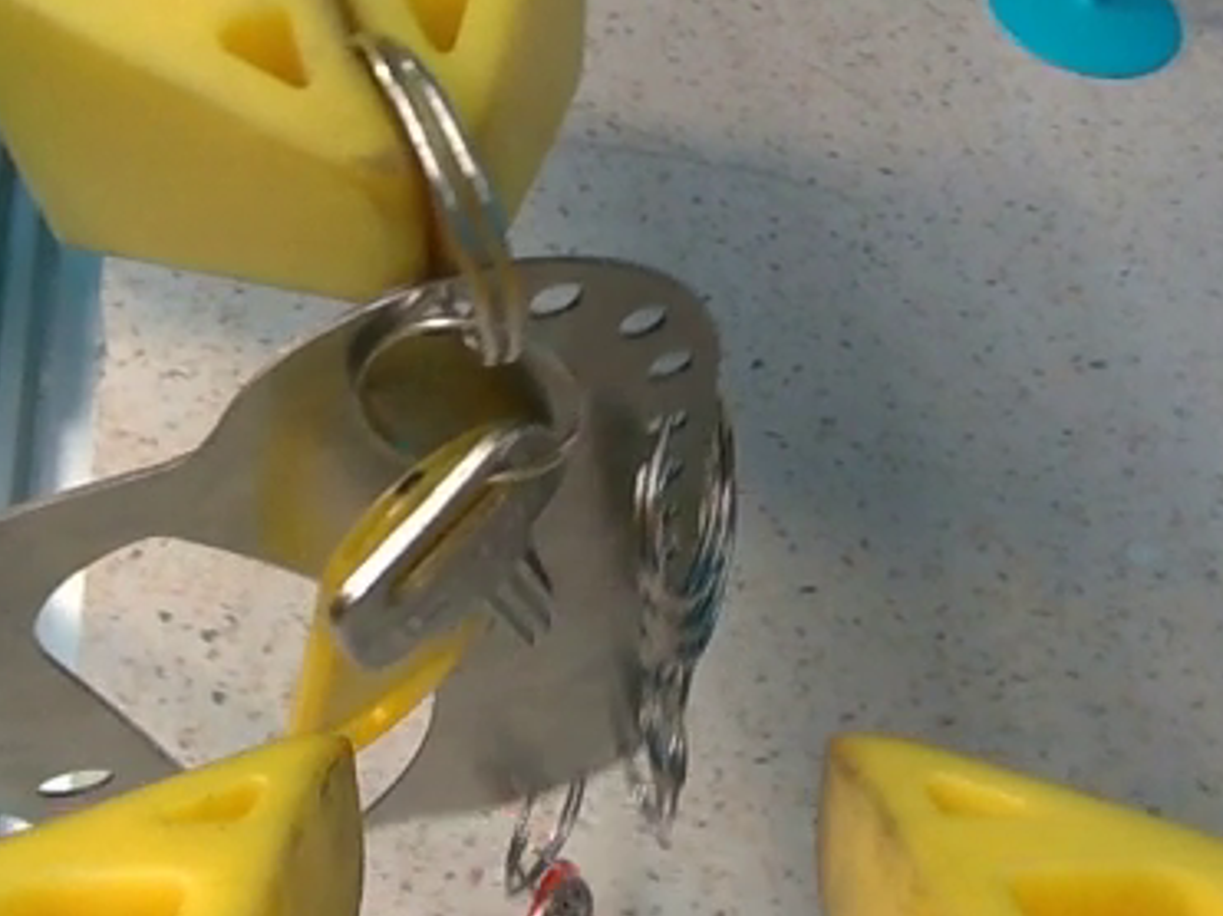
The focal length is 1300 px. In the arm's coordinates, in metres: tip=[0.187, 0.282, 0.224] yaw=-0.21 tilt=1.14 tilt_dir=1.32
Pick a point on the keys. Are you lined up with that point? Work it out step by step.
Keys: pixel (410, 542)
Where the gripper would land if lowered vertically: below the image
Gap right in the image ~ -0.014 m
Gap up in the image ~ 0.017 m
Image right, in the arm's axes = (cos(yaw), sin(yaw)) = (cos(-0.21), sin(-0.21)) = (0.978, -0.208)
Image up, in the arm's axes = (-sin(yaw), cos(yaw)) = (0.208, 0.978)
Move = gap right * image right + gap up * image up = -0.014 * (0.978, -0.208) + 0.017 * (0.208, 0.978) = (-0.010, 0.020) m
New position = tip + move = (0.187, 0.282) + (-0.010, 0.020) = (0.177, 0.302) m
Distance to move = sqrt((-0.010)**2 + 0.020**2) = 0.022 m
Lined up (within 0.02 m)? 0.022 >= 0.02, so no
